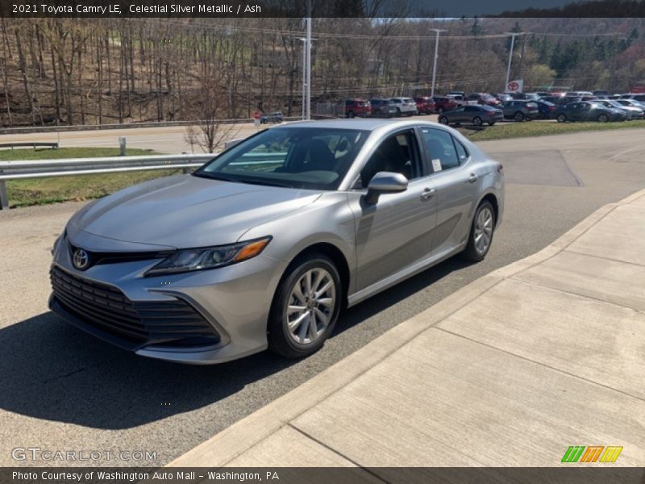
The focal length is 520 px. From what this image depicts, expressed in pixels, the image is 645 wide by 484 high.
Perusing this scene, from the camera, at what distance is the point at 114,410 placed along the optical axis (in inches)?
119

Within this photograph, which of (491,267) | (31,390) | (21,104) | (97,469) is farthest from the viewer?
(21,104)

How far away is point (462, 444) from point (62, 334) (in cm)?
300

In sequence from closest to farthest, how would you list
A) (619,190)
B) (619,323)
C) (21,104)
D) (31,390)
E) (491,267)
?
(31,390)
(619,323)
(491,267)
(619,190)
(21,104)

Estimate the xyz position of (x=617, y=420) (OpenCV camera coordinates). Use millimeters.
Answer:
(1660, 1006, 2908)

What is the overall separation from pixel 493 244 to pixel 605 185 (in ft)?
21.6

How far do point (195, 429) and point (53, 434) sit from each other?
75cm

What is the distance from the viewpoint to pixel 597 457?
2615 millimetres

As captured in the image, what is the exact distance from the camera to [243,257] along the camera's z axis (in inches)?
123

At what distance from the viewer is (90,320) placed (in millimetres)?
3322

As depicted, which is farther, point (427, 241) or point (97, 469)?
point (427, 241)

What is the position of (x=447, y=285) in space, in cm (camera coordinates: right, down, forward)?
(126, 43, 519)

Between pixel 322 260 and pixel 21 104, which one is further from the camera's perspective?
pixel 21 104

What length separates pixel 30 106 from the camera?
43500mm

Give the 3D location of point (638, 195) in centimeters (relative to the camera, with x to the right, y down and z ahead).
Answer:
(609, -89, 993)

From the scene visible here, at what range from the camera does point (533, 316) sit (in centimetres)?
428

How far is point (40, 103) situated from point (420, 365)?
50.3m

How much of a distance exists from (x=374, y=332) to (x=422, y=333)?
0.41 metres

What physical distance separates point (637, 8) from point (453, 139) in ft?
11.9

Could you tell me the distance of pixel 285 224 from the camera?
11.1 ft

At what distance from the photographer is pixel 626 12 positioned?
6.58 ft

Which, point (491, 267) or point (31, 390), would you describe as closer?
point (31, 390)

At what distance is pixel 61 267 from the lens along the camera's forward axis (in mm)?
3426
